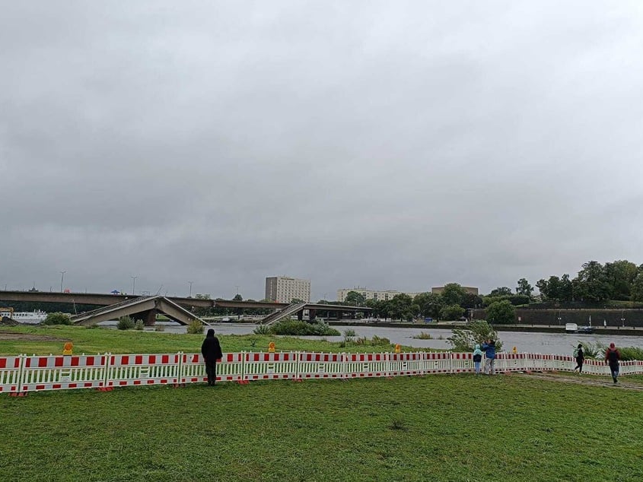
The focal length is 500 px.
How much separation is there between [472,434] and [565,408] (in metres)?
5.04

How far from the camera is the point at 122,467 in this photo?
23.4 ft

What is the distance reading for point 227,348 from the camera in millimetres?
34298

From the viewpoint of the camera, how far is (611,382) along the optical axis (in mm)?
21386

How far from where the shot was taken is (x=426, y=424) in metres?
10.7

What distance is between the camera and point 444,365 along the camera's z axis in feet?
72.1

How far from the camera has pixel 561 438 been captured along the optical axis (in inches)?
385

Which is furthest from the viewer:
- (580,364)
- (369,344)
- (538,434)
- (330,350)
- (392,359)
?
(369,344)

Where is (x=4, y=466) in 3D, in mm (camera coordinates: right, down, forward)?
(-4429, 3163, 7100)

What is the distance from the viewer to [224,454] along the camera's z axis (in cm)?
800

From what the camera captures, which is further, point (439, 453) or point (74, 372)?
point (74, 372)

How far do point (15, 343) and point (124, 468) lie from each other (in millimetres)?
29159

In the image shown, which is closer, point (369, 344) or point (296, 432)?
point (296, 432)

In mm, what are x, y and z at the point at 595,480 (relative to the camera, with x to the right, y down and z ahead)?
(3991, 3490, 7199)

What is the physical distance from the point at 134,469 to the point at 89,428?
3.08 meters

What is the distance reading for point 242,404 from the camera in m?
12.6

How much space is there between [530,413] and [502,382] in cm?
710

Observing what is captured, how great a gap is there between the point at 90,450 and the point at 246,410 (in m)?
4.29

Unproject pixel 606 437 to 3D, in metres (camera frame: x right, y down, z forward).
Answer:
(5.75, 3.98, 9.98)

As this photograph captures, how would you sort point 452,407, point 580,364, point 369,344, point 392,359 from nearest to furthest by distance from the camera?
1. point 452,407
2. point 392,359
3. point 580,364
4. point 369,344

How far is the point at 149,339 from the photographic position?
140 feet

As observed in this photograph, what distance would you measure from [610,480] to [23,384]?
13635mm

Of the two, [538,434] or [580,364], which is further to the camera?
[580,364]
